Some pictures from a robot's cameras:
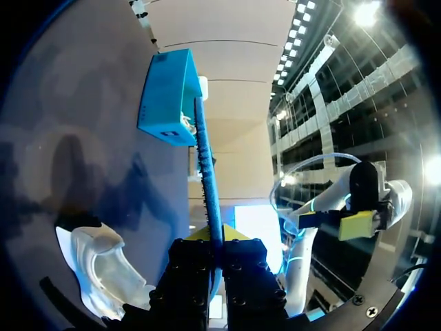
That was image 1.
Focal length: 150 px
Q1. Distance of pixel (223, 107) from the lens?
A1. Approx. 2.57 m

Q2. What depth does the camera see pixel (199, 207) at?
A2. Approx. 2.25 m

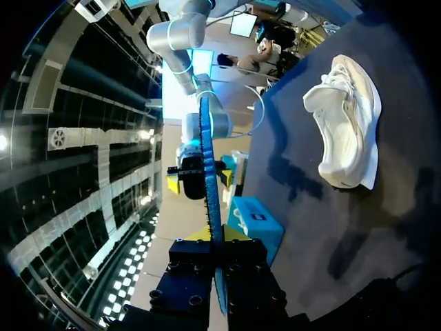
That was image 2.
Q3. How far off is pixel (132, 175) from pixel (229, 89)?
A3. Approx. 5.57 m

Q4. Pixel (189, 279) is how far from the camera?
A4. Approx. 0.06 m

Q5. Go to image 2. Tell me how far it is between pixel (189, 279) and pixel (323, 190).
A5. Approx. 0.37 m

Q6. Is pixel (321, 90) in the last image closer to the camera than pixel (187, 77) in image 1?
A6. Yes

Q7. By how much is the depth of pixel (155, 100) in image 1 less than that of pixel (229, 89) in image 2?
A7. 1.62 m

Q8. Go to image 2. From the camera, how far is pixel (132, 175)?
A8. Approx. 5.58 m

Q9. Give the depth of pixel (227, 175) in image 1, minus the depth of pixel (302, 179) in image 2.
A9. 2.04 m

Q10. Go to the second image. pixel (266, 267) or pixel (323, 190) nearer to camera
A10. Pixel (266, 267)

